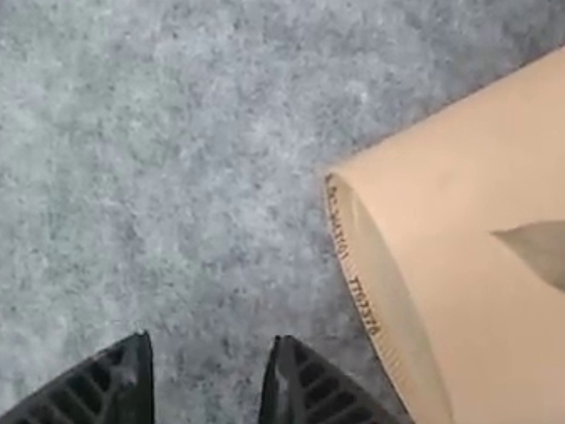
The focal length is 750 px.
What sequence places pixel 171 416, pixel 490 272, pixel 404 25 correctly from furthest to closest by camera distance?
1. pixel 404 25
2. pixel 171 416
3. pixel 490 272

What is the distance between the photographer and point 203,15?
161mm

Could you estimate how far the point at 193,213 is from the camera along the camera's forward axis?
154mm

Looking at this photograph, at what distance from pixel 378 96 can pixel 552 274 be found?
6.9 cm

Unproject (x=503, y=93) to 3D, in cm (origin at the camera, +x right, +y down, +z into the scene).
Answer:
(3.5, -1.9, 12.4)

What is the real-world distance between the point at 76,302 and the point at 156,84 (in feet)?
0.157

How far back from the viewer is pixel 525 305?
108 mm

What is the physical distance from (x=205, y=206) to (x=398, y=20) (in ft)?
0.194

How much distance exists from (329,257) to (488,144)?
0.051m

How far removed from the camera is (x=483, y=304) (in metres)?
0.108

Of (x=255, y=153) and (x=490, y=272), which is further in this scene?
(x=255, y=153)

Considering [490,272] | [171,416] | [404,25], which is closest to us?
[490,272]

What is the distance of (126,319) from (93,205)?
2.4 centimetres

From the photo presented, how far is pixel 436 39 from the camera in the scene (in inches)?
6.70

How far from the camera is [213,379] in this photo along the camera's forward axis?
0.149m

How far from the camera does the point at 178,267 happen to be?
15.1 cm

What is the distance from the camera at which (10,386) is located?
0.140 meters

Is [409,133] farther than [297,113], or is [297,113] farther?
[297,113]

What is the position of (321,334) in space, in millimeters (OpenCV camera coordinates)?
(8, 25, 155)

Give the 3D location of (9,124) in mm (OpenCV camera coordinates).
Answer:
(-55, -18, 149)

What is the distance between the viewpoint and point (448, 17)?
0.563 ft

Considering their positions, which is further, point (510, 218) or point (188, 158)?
point (188, 158)
